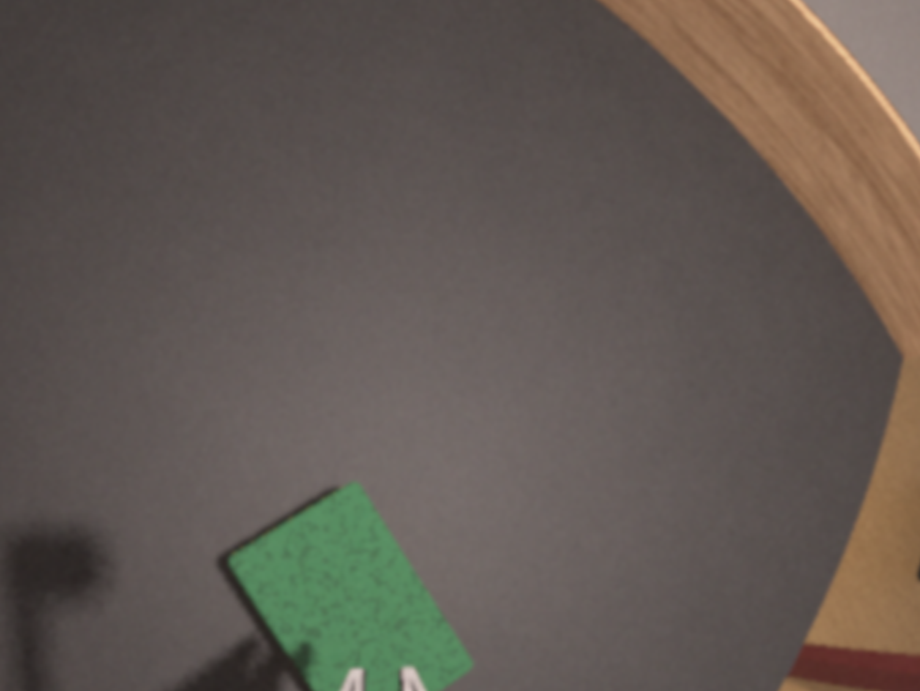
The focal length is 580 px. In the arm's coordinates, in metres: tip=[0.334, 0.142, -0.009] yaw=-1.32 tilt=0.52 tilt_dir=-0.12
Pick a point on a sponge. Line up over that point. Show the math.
Sponge: pixel (350, 604)
Where the gripper would land: (342, 629)
Gap right in the picture ≈ 0.004 m
Gap up in the picture ≈ 0.010 m
Picture right, in the arm's axes = (cos(yaw), sin(yaw)) = (cos(-1.32), sin(-1.32)) = (0.248, -0.969)
Picture up, in the arm's axes = (-sin(yaw), cos(yaw)) = (0.969, 0.248)
Move = gap right * picture right + gap up * picture up = 0.004 * (0.248, -0.969) + 0.010 * (0.969, 0.248) = (0.011, -0.001) m
Goal = tip + move = (0.334, 0.142) + (0.011, -0.001) = (0.345, 0.141) m
Distance to move = sqrt(0.011^2 + (-0.001)^2) = 0.011 m
Lined up to begin with (within 0.02 m)? 0.011 < 0.02, so yes
